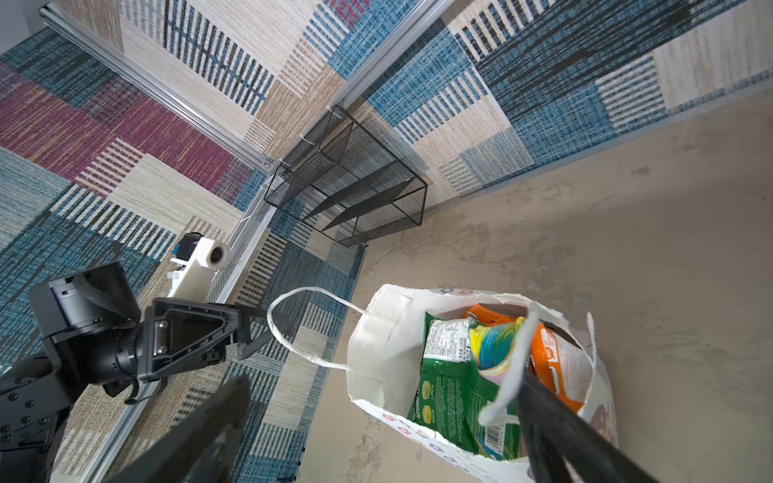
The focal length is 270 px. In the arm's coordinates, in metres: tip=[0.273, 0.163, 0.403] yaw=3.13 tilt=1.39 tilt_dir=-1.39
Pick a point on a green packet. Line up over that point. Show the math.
Green packet: pixel (455, 391)
Going straight down, the gripper lands: below the picture
Error right in the picture ≈ -0.095 m
Error up in the picture ≈ 0.082 m
Picture right, in the arm's axes = (cos(yaw), sin(yaw)) = (cos(3.13), sin(3.13)) = (-1.000, 0.012)
Picture up, in the arm's axes = (-sin(yaw), cos(yaw)) = (-0.012, -1.000)
Move = error right × picture right + error up × picture up = -0.095 × (-1.000, 0.012) + 0.082 × (-0.012, -1.000) = (0.094, -0.083) m
New position = tip + move = (0.273, 0.163) + (0.094, -0.083) = (0.367, 0.080) m
Length of the move = √(0.094² + (-0.083)²) = 0.125 m
Lined up already (within 0.02 m)? 0.125 ≥ 0.02, so no
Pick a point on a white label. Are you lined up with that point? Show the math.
White label: pixel (447, 346)
Going straight down, the gripper lands: below the picture
Error right in the picture ≈ -0.087 m
Error up in the picture ≈ 0.124 m
Picture right, in the arm's axes = (cos(yaw), sin(yaw)) = (cos(3.13), sin(3.13)) = (-1.000, 0.012)
Picture up, in the arm's axes = (-sin(yaw), cos(yaw)) = (-0.012, -1.000)
Move = error right × picture right + error up × picture up = -0.087 × (-1.000, 0.012) + 0.124 × (-0.012, -1.000) = (0.086, -0.125) m
New position = tip + move = (0.273, 0.163) + (0.086, -0.125) = (0.359, 0.038) m
Length of the move = √(0.086² + (-0.125)²) = 0.152 m
Lined up (within 0.02 m)? 0.152 ≥ 0.02, so no
